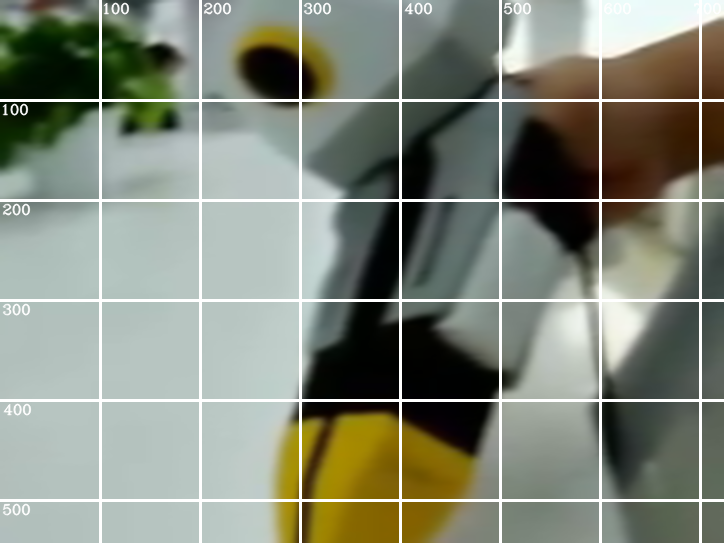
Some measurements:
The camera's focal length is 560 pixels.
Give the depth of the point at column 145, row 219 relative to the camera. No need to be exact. 599 millimetres.
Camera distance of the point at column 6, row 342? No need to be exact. 301 millimetres.
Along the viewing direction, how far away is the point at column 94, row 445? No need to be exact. 209 millimetres.
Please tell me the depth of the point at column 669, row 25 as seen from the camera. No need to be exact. 4341 millimetres.
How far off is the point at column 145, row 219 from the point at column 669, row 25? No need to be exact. 5389 millimetres.
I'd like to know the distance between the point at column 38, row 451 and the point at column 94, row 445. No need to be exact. 26 millimetres.
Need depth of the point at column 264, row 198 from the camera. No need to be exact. 714 millimetres.
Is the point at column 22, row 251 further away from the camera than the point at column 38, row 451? Yes.
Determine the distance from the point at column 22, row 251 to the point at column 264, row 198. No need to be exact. 312 millimetres.
